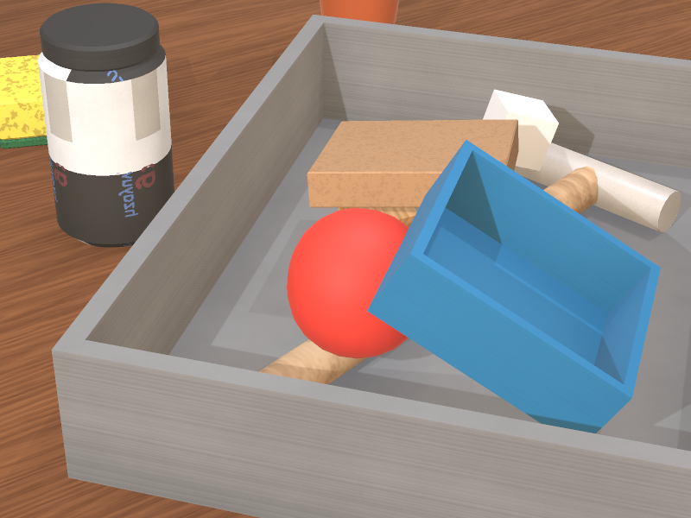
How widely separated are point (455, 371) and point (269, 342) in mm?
101

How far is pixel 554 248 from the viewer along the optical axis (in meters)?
0.664

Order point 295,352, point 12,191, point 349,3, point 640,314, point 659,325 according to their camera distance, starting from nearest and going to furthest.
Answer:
point 640,314, point 295,352, point 659,325, point 12,191, point 349,3

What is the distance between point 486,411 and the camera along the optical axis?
674 mm

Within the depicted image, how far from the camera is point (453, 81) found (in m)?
0.903

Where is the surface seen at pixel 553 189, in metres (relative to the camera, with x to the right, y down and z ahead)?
(0.126, -0.042, 0.813)

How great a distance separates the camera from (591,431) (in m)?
0.595

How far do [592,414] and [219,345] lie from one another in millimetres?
218

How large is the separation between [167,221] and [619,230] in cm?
29.3

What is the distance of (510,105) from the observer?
0.819 meters

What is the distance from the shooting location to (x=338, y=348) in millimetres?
644

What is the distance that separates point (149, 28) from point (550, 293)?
272 mm

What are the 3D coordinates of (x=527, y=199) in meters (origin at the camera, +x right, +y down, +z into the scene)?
(0.088, -0.029, 0.653)

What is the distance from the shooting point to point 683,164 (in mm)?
889

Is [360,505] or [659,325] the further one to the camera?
[659,325]

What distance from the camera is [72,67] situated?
0.739 m

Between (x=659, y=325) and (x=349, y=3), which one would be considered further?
(x=349, y=3)
